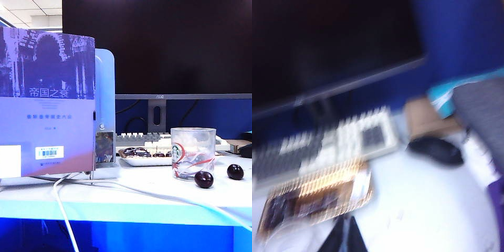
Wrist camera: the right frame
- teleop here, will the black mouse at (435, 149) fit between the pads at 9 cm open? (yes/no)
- Yes
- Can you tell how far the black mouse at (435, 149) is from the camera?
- Maybe 47.3 cm.
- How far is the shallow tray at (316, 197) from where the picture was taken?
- About 49.0 cm from the camera.
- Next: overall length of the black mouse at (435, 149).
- I make the black mouse at (435, 149) about 11.4 cm.
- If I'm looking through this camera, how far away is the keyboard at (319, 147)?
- Around 61.2 cm.
